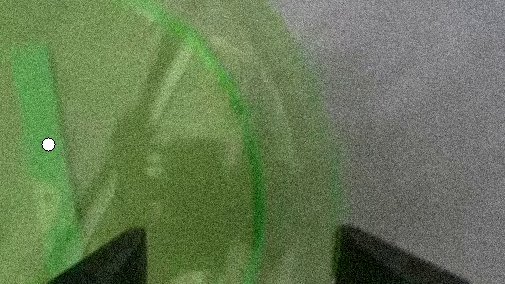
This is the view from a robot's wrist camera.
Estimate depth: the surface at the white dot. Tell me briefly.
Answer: 4.4 inches.
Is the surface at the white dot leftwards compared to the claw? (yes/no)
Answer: yes
